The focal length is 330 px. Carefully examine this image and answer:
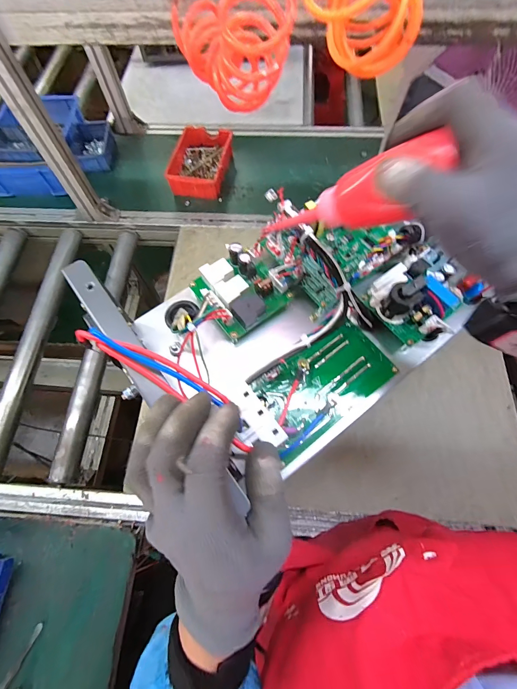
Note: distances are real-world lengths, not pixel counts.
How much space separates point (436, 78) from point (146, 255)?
96.4 centimetres

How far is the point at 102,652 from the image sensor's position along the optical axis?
464 millimetres

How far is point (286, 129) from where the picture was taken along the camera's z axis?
3.055ft

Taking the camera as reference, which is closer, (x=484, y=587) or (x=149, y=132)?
(x=484, y=587)

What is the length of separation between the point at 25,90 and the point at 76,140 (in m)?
0.369

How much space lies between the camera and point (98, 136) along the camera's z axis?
3.045 ft

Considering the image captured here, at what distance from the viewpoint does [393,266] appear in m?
0.393

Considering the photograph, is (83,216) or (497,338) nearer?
(497,338)

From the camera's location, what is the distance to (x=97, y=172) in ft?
2.830

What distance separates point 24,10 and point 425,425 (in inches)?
36.54

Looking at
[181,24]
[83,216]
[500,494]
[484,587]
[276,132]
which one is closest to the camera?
[484,587]

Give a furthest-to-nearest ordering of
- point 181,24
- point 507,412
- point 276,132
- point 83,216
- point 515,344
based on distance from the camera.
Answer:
point 276,132
point 83,216
point 507,412
point 181,24
point 515,344

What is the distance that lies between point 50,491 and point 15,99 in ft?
2.216

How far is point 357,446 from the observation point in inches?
22.85

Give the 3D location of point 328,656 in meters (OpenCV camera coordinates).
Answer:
(0.043, 0.193, 0.202)

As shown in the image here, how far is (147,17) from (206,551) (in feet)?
2.205

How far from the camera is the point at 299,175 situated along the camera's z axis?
0.855 meters

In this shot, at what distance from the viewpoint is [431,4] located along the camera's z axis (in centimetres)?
44.3

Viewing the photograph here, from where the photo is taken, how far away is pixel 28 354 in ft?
2.281

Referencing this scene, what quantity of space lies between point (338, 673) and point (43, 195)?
1070 mm

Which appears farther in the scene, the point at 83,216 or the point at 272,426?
the point at 83,216

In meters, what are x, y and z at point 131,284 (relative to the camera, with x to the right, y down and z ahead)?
(-0.398, -0.189, 1.023)

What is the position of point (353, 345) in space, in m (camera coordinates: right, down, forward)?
(0.110, 0.002, 0.379)
